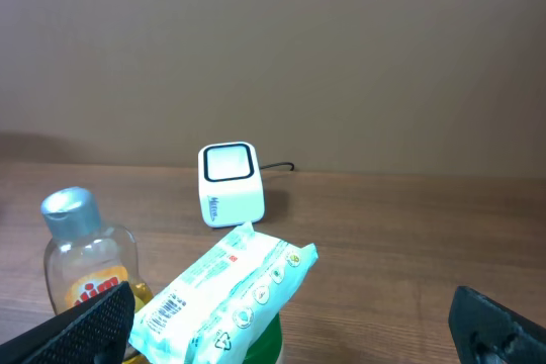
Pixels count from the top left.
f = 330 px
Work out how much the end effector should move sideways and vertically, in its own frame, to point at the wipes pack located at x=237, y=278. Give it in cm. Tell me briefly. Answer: Shift 3.6 cm left and 7.4 cm down.
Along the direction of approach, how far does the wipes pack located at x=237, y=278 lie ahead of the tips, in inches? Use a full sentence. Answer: For the fingertips to be even with the wipes pack located at x=237, y=278, the arm must advance 3.7 in.
